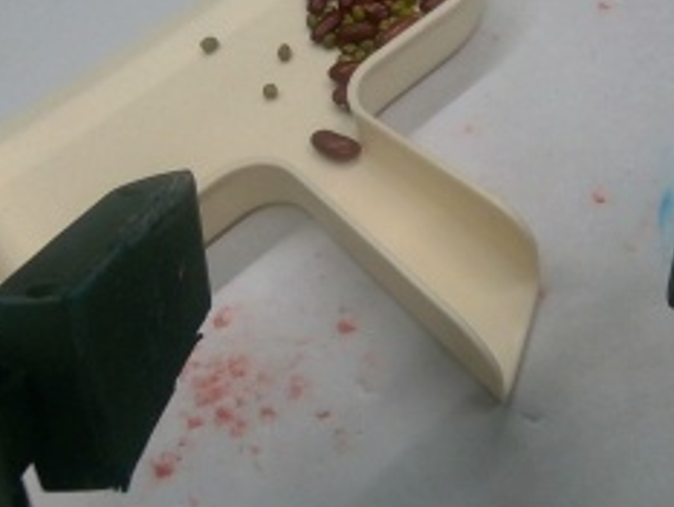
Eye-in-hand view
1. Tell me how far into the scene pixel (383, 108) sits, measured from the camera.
Approximately 18.4 cm.
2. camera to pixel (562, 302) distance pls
Approximately 13.8 cm.
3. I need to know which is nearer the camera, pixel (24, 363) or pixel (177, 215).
Pixel (24, 363).
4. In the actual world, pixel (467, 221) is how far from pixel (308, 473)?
Approximately 7.0 cm.
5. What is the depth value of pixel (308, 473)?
Approximately 13.5 cm.
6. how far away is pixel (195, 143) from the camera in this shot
Approximately 19.9 cm.
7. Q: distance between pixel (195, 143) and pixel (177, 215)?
Approximately 11.0 cm.
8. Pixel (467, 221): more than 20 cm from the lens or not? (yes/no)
No.
